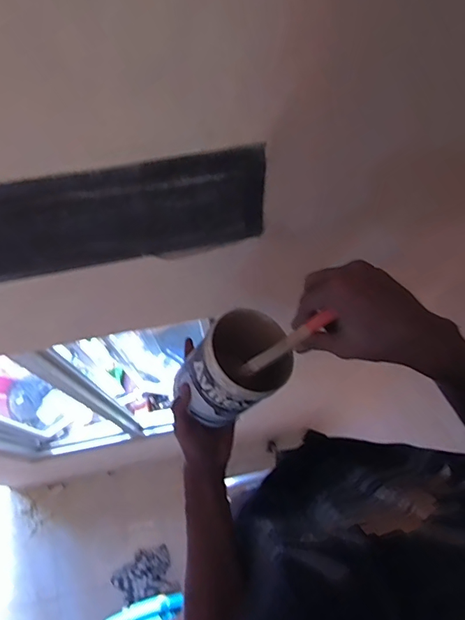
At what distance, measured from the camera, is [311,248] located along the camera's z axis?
2.264ft

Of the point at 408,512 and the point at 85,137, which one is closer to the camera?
the point at 408,512

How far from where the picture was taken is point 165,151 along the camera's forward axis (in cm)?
47.2

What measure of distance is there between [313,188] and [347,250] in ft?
0.341

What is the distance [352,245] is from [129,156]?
347 mm

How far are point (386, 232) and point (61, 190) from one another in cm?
42.1

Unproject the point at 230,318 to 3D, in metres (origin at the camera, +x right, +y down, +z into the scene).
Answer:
(-0.003, 0.010, 0.551)

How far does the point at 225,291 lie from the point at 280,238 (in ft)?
0.619

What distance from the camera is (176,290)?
2.932 ft

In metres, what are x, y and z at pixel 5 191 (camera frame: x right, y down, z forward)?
(-0.243, -0.127, 0.492)

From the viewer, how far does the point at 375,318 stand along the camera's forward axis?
1.306 ft

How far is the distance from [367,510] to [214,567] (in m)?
0.238

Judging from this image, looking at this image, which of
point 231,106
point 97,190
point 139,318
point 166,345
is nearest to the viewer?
point 231,106

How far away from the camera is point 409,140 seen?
543mm

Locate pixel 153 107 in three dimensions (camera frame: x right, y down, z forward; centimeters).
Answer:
(-7.4, -19.0, 43.0)

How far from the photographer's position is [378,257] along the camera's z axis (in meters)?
0.661

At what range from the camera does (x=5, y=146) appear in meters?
0.456

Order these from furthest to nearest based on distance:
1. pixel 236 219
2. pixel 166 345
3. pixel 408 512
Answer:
pixel 166 345, pixel 236 219, pixel 408 512

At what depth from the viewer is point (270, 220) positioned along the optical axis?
69.0cm

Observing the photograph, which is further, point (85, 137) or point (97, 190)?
point (97, 190)

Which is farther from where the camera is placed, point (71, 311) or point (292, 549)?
point (71, 311)

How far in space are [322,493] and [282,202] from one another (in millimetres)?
395

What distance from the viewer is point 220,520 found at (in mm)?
559
